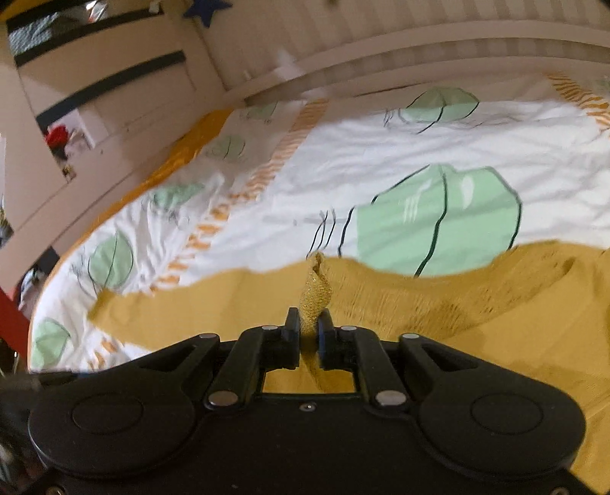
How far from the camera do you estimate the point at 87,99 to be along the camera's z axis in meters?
0.62

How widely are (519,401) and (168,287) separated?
47.1cm

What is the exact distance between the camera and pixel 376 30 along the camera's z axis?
0.75 metres

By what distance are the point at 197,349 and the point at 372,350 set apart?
5.3cm

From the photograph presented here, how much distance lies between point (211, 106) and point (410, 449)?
1.29m

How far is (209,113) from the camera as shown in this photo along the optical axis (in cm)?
101.8

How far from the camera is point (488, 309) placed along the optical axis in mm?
194

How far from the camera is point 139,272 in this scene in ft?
1.69

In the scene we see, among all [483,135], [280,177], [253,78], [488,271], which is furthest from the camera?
[253,78]

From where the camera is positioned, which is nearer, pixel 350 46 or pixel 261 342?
pixel 261 342

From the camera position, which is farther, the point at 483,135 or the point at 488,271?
the point at 483,135

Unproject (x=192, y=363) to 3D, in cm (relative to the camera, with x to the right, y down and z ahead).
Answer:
(-3.2, 3.1, 6.9)

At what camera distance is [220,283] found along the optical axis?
352 millimetres

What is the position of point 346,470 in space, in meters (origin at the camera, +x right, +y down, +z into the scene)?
(0.006, 0.037, 0.037)

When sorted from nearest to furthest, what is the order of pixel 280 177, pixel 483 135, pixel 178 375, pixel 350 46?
pixel 178 375 < pixel 483 135 < pixel 280 177 < pixel 350 46

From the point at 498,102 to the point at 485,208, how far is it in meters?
0.43

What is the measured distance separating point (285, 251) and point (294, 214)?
0.279ft

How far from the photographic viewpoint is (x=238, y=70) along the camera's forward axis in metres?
1.04

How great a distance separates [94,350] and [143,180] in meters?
0.65

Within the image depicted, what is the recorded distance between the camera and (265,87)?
1.03 m

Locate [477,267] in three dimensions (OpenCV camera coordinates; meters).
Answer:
(0.161, 0.017, 0.238)

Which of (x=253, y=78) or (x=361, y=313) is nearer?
(x=361, y=313)

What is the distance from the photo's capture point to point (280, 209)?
0.47 meters
